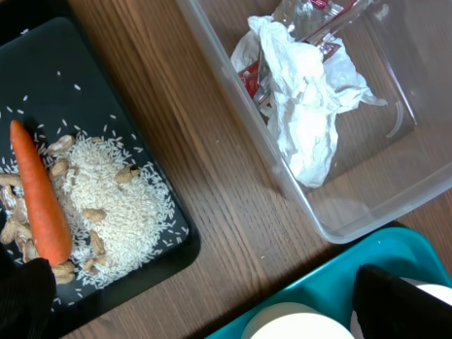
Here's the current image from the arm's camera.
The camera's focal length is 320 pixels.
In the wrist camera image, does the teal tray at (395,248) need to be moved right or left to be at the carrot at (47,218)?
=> Left.
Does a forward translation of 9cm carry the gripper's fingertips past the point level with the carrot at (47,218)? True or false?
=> False.
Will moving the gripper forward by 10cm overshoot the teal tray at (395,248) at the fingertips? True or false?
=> False.
